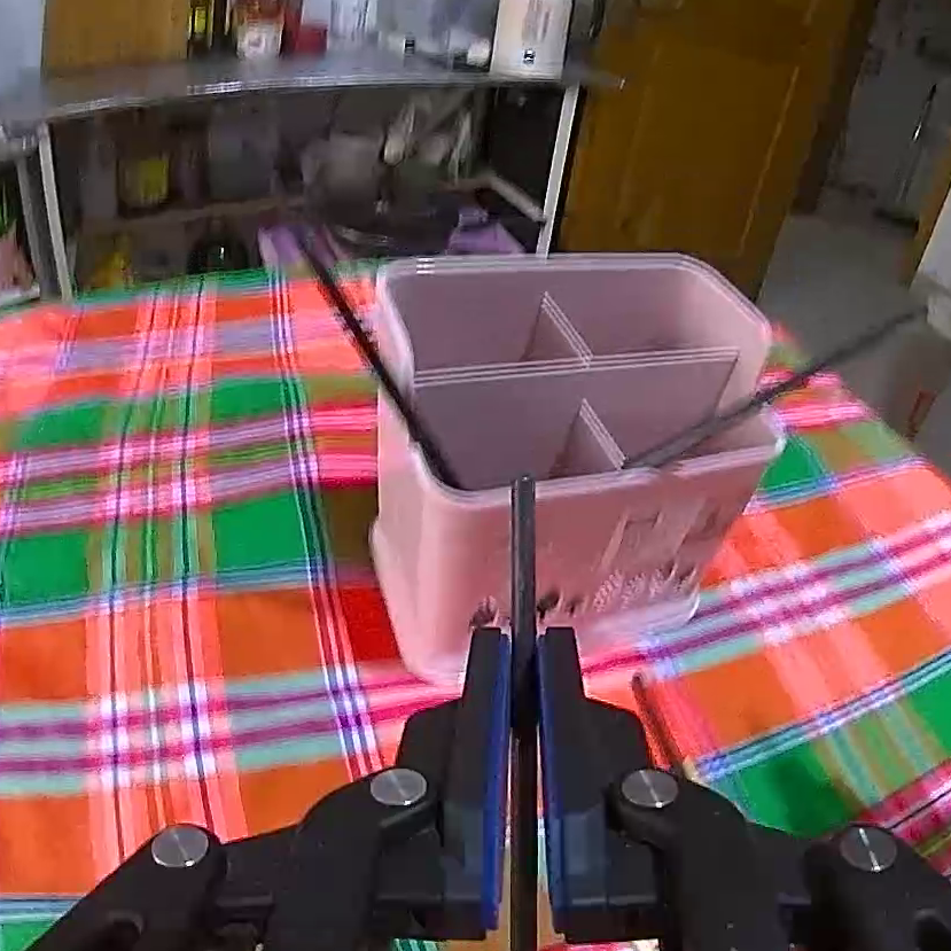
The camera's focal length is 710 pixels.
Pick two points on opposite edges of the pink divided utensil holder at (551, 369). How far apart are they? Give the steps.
Actual span ≈ 16.7 cm
Opposite edges: (572, 255), (579, 638)
Apparent span = √((579 - 572)² + (638 - 255)²) = 383 px
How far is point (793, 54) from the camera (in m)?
1.600
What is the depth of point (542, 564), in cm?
26.1
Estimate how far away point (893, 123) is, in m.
3.198
